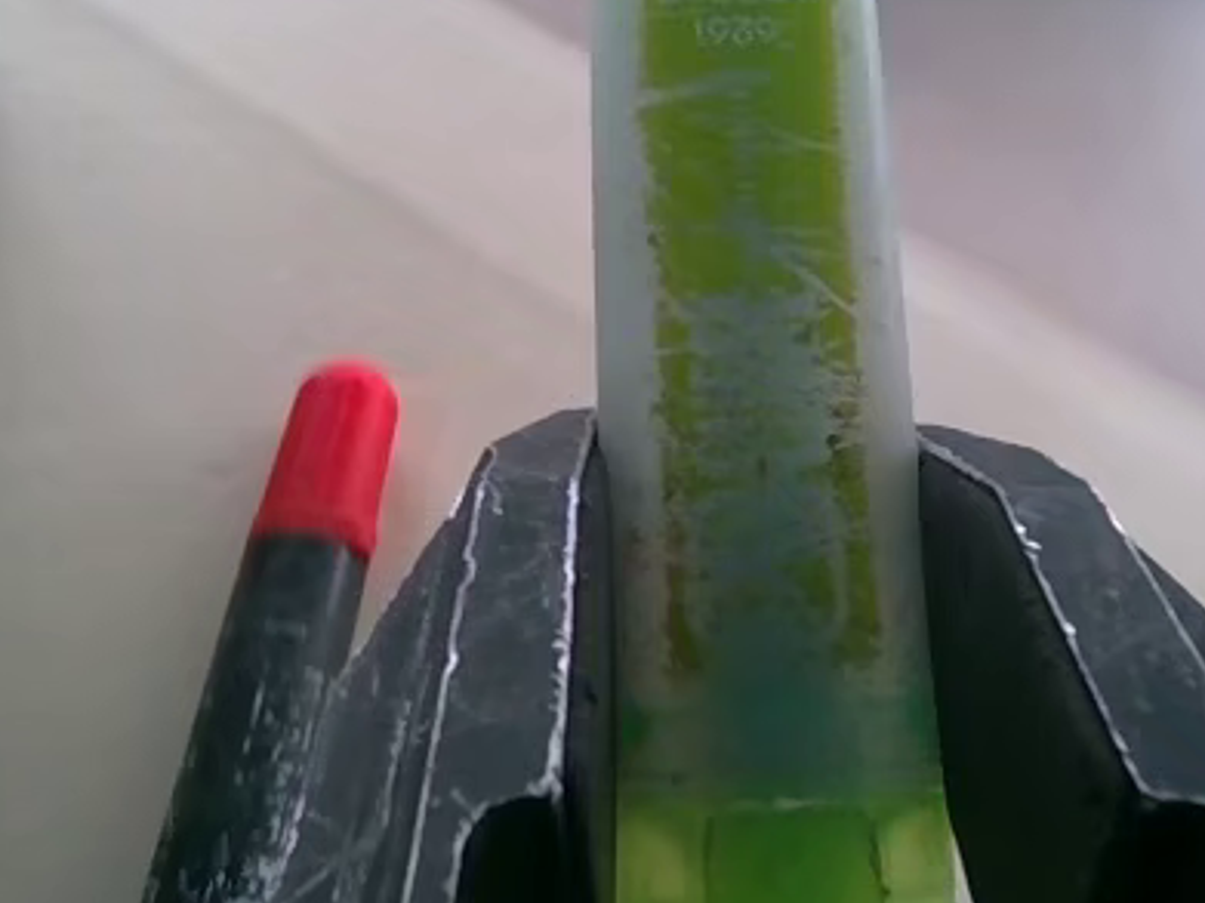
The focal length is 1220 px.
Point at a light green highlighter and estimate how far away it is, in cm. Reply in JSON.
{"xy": [784, 839], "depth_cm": 7.9}
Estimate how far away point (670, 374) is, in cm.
8.8
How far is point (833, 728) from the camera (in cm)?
8.0
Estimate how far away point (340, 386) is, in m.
0.18
